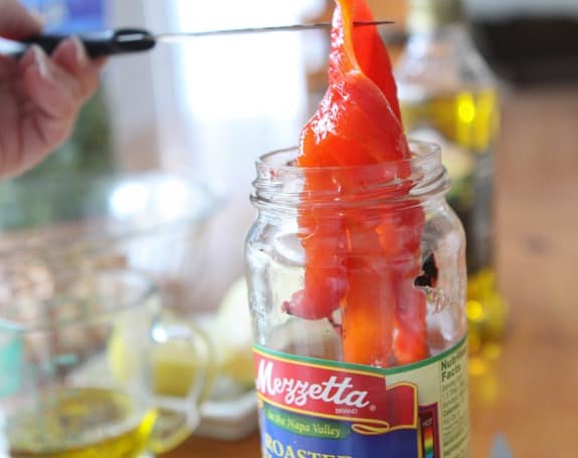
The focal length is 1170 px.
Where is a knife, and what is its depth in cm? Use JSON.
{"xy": [150, 41], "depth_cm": 45.0}
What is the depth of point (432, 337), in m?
0.42
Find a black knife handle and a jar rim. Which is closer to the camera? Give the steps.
Black knife handle: pixel (102, 41), depth ~ 46.6 cm
Jar rim: pixel (350, 181), depth ~ 39.4 cm
Depths: 39.4 < 46.6
Closer: jar rim
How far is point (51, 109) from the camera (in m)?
0.49
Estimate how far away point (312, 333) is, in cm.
41.9
